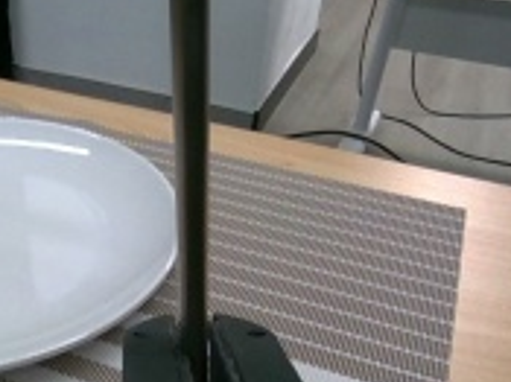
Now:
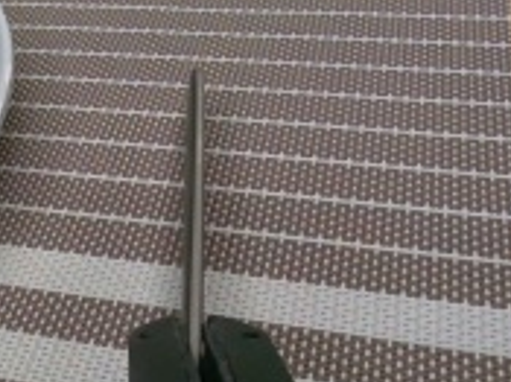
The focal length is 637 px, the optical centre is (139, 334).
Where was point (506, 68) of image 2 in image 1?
[453, 286]
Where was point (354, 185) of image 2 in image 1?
[361, 328]
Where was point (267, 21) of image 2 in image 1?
[322, 232]
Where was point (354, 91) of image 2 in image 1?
[367, 281]
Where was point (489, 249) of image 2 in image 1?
[427, 373]
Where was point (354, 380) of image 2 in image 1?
out of view
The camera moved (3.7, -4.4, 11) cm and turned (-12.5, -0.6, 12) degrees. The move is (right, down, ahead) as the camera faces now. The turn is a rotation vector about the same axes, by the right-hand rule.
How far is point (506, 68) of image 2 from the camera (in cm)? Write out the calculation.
Match in image 1: (453, 286)
Lens distortion: small
With the camera's turn undone = (453, 286) rotated by (12.5, 0.6, -12) degrees = (445, 72)
Disparity in x = 445 - 506 = -61 px
Pixels from centre = 445 - 139 = 306 px
Depth = (focal length * move right - pixels from centre * move ahead) / disparity = (637 * 3.7 - 306 * 11) / (-61) = (2356.9 - 3366) / (-61) = -1009.1 / (-61) = 16.5 cm
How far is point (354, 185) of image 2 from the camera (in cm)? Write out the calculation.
Match in image 1: (361, 328)
Lens distortion: small
With the camera's turn undone = (361, 328) rotated by (12.5, 0.6, -12) degrees = (355, 138)
Disparity in y = 138 - 185 = -47 px
Pixels from centre = 138 - 334 = -196 px
Depth = (focal length * move down - pixels from centre * move ahead) / disparity = (637 * (-4.4) - (-196) * 11) / (-47) = (-2802.8 - (-2156)) / (-47) = -646.8 / (-47) = 13.8 cm
